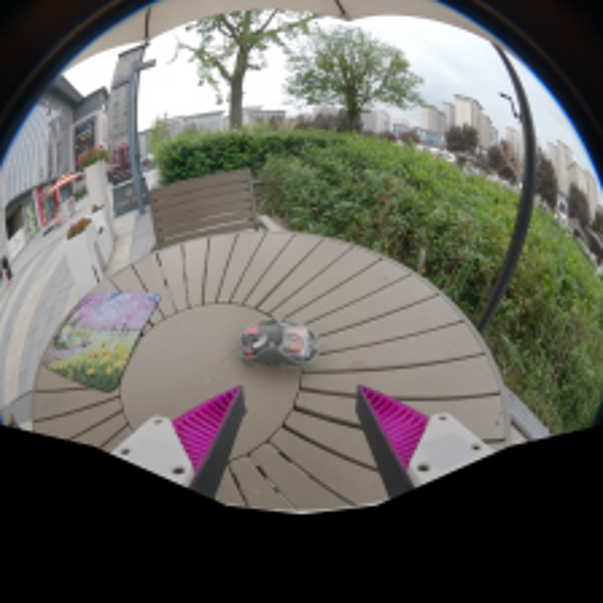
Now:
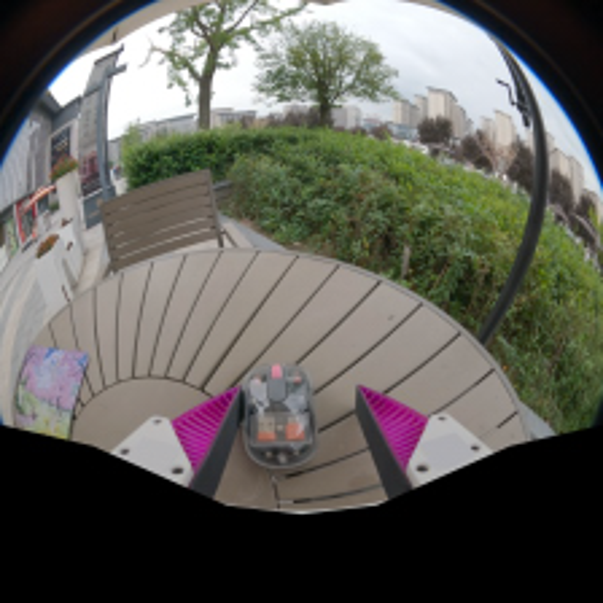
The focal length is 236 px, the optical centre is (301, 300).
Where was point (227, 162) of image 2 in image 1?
[259, 162]
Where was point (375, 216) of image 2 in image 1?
[396, 219]
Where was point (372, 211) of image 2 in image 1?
[393, 214]
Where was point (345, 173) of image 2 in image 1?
[370, 179]
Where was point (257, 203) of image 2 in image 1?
[287, 201]
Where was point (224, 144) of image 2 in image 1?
[256, 143]
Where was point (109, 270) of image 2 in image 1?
[154, 249]
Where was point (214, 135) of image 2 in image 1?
[246, 135]
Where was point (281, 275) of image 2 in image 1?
[309, 251]
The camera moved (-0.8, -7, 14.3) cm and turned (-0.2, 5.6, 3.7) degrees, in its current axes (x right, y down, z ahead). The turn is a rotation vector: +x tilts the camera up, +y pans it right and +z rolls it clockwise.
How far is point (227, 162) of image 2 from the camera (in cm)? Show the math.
In image 1: (259, 162)
Lens distortion: too large to triangulate
Depth ≈ 295.1 cm
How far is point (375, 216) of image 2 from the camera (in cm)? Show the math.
In image 1: (396, 219)
Lens distortion: too large to triangulate
Depth ≈ 156.5 cm
